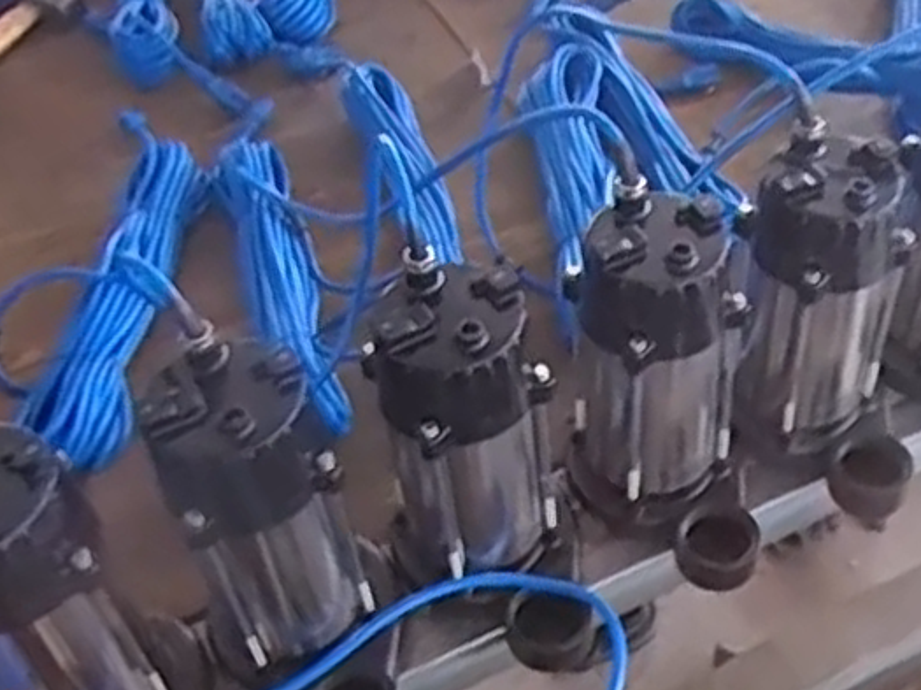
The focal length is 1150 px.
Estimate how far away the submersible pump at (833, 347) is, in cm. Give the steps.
Endpoints: (872, 137), (864, 526)
Real size ~ 26.3 cm
Size in the image = sqrt((872 - 864)**2 + (526 - 137)**2) = 389 px
Depth = focal length * real size / size in the image = 1150 * 26.3 / 389 = 77.8 cm
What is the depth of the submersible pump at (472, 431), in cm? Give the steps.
Endpoints: (418, 238), (461, 576)
Real size ~ 20.6 cm
Size in the image = sqrt((461 - 418)**2 + (576 - 238)**2) = 341 px
Depth = focal length * real size / size in the image = 1150 * 20.6 / 341 = 69.5 cm
